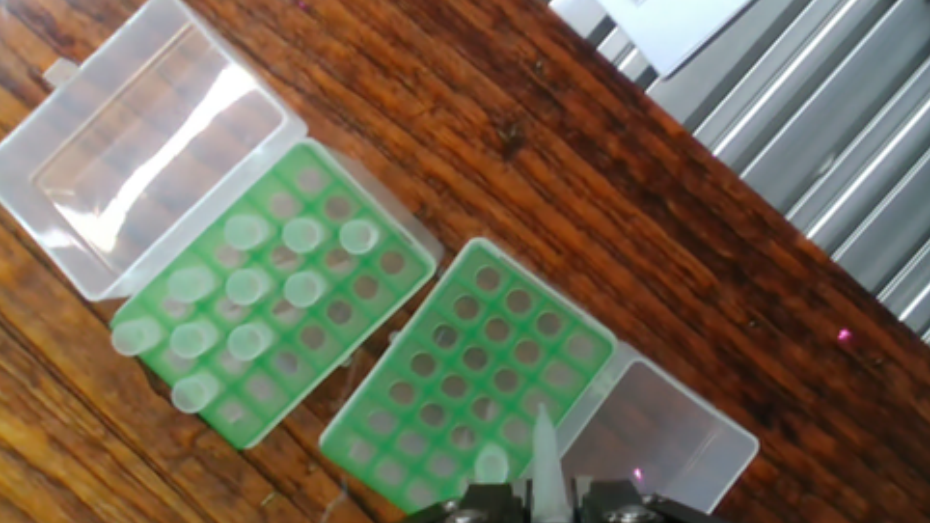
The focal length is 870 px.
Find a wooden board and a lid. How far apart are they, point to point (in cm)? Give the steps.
Wooden board: at (109, 510), depth ≈ 53.4 cm
Lid: at (161, 130), depth ≈ 51.5 cm
Difference across the image ≈ 23.3 cm
Depth difference = 53.4 - 51.5 = 1.9 cm
Straight-line distance = √(difference across the image² + depth difference²) = √(23.3² + 1.9²) = 23.4 cm
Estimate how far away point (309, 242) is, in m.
0.391
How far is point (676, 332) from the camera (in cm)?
54.9
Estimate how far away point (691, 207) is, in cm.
54.5
